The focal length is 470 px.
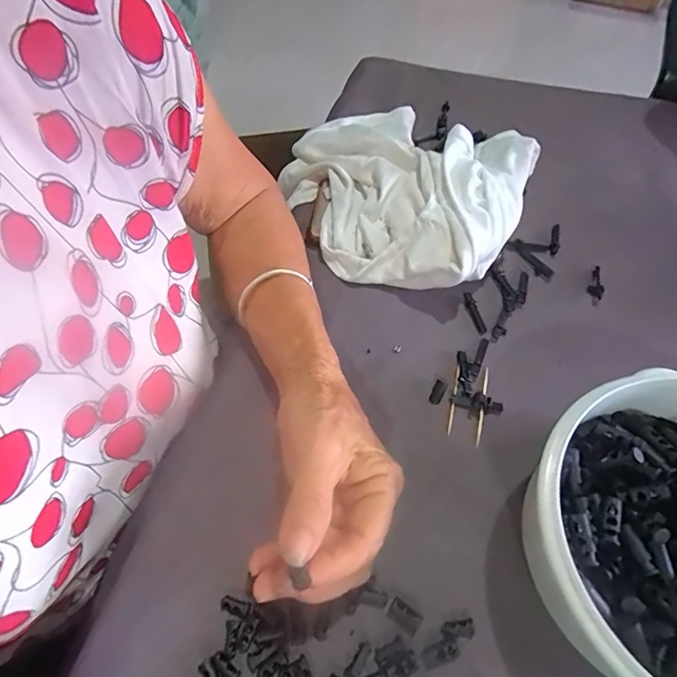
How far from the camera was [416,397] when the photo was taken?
33.3 cm

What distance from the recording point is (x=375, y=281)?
38.0 cm

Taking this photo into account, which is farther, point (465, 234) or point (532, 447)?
point (465, 234)

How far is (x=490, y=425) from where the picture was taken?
321 millimetres

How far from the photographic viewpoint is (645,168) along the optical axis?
44.2 centimetres

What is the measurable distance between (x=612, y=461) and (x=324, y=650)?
0.619 ft

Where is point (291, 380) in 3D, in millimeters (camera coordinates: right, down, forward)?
(-29, 26, 292)

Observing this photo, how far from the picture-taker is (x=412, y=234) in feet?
1.192

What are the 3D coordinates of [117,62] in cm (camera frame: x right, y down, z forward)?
(-10.0, -12.5, 21.1)

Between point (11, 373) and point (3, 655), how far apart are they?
0.245 meters

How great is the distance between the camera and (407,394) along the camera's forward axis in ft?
1.097

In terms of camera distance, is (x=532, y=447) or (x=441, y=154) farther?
(x=441, y=154)

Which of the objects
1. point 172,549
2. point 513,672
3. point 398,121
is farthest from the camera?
point 398,121

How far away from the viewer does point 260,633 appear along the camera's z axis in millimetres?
256

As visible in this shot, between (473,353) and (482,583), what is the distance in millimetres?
154

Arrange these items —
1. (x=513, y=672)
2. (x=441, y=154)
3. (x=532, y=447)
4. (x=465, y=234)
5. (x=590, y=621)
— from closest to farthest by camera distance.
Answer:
(x=590, y=621)
(x=513, y=672)
(x=532, y=447)
(x=465, y=234)
(x=441, y=154)

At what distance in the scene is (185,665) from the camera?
250 millimetres

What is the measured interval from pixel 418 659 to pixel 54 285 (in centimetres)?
26.0

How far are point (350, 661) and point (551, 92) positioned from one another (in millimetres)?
552

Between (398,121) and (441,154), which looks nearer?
(441,154)

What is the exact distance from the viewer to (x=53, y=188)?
0.203 meters

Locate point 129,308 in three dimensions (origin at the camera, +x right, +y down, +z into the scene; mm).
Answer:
(-112, -16, 249)

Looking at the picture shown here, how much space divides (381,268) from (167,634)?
280 millimetres
